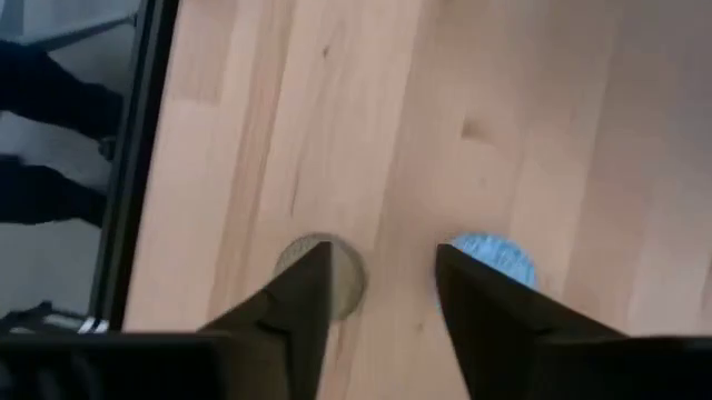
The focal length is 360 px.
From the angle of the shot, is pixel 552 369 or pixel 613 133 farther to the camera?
pixel 613 133

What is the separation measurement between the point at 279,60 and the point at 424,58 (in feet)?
0.358

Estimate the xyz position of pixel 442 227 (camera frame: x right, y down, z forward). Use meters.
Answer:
(0.064, 0.019, 0.266)

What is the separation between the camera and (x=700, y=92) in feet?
0.825

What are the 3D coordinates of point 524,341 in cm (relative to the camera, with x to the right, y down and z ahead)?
(2.9, 2.4, 6.1)

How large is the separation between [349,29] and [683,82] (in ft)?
0.790

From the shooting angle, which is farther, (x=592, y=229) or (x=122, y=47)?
(x=122, y=47)

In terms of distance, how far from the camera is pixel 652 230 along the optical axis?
0.837 ft

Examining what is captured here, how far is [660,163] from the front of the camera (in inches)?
10.00

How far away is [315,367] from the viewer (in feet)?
0.265

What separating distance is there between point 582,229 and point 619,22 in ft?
0.493

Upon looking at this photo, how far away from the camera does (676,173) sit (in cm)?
25.3

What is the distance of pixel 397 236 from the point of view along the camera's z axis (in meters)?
0.269

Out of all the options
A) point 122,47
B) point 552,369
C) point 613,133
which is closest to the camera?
point 552,369

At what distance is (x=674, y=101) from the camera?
25.3 cm

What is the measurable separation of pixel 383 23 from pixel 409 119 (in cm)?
7.4

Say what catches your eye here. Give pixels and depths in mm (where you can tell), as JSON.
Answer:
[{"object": "blue round", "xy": [496, 258]}, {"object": "olive holder", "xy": [348, 278], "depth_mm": 271}]

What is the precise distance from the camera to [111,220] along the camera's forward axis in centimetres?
28.9
